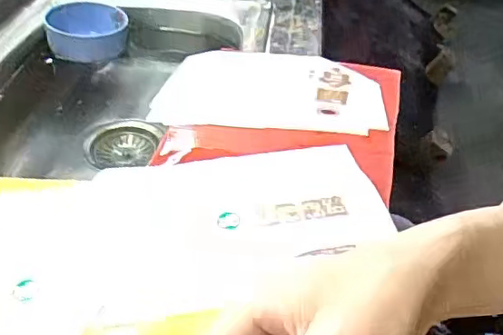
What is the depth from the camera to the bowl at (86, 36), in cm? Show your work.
Edges: (44, 31), (128, 31)
Real size across the view ~ 11.7 cm
Size in the image = 128 - 44 = 84 px
Focal length ~ 550 px
Distance = focal length * real size / size in the image = 550 * 11.7 / 84 = 76.6 cm
